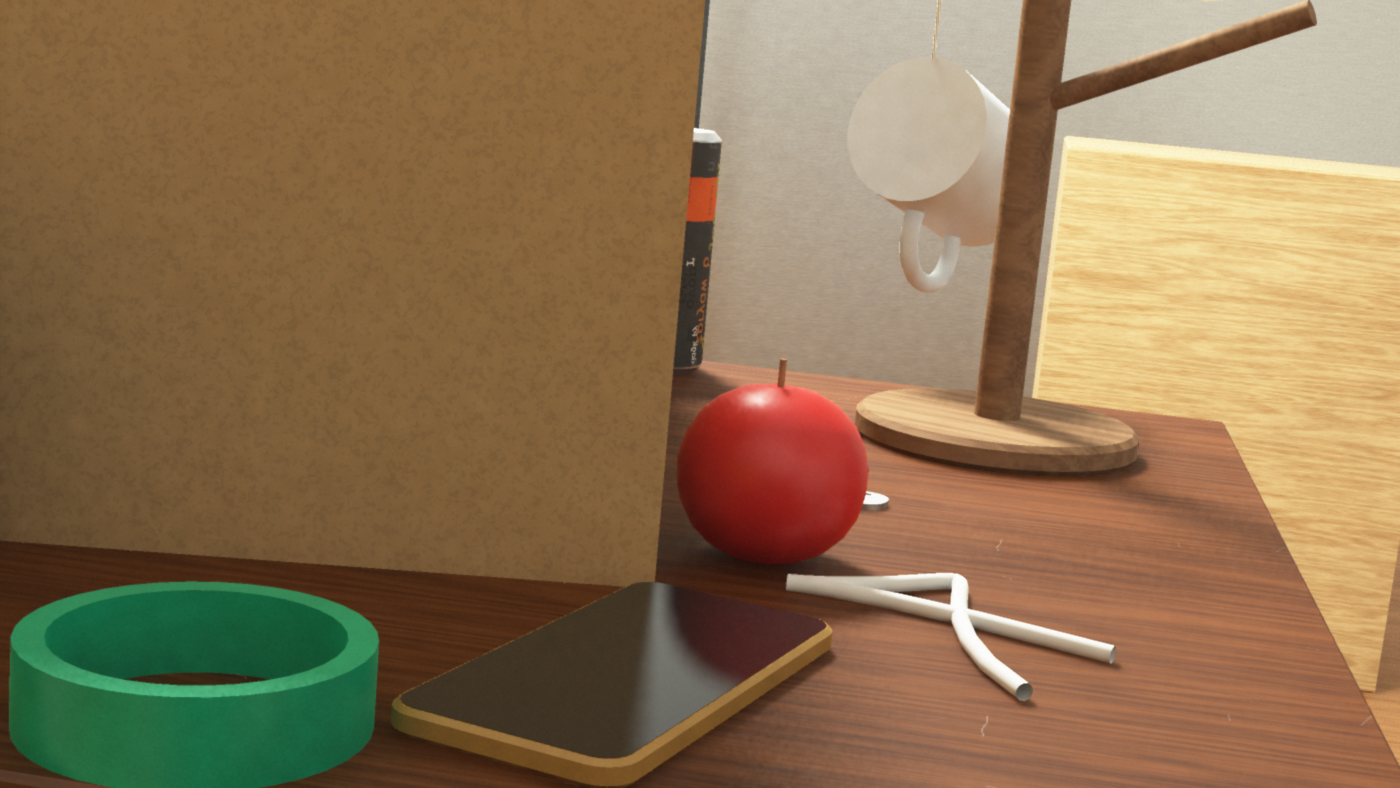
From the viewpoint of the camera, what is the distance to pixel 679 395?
995 millimetres

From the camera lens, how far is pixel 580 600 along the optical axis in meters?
0.628

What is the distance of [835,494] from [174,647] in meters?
0.241

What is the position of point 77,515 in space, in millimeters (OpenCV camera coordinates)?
(-209, 41, 636)

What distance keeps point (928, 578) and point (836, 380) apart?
16.28 inches

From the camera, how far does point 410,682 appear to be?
53.8 cm

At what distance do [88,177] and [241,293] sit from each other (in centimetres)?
6.1

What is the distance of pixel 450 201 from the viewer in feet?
2.037

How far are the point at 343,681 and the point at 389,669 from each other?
7.6 centimetres

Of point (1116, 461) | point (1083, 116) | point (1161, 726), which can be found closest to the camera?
point (1161, 726)

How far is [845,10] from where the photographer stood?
13.742 ft

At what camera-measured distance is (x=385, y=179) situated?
0.619 meters

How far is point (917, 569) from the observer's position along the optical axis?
0.702 metres

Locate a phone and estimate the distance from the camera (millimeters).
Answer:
(613, 683), 528 millimeters

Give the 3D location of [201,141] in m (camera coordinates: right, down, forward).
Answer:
(-0.161, -0.082, 0.614)

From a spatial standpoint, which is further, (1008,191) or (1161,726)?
(1008,191)

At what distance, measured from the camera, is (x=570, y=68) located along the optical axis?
614 millimetres

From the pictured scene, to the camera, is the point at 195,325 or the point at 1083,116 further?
the point at 1083,116
